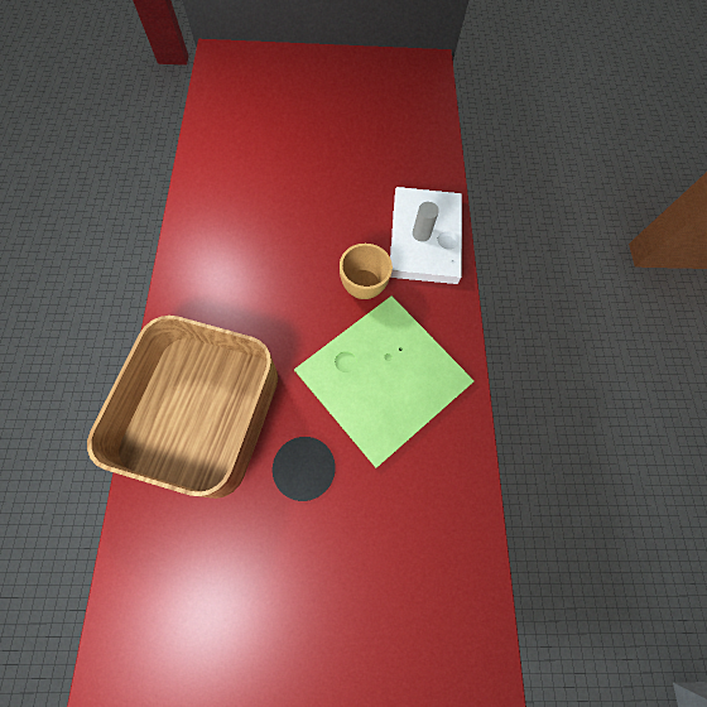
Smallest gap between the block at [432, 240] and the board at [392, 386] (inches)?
About 1.6 inches.
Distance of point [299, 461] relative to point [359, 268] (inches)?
About 14.0 inches.
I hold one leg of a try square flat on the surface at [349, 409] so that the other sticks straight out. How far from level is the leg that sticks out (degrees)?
About 90 degrees.
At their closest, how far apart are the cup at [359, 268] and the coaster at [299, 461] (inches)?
About 9.8 inches.
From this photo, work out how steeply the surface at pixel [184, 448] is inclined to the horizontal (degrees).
About 0 degrees.
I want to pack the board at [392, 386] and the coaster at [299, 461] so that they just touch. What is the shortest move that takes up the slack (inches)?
About 1.5 inches.
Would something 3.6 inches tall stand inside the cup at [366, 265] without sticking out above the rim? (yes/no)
No.
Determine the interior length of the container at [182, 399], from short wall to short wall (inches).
About 8.8 inches.
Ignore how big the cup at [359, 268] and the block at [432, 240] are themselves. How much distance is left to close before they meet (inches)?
About 0.4 inches.
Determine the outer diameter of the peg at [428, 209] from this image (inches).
About 1.4 inches.
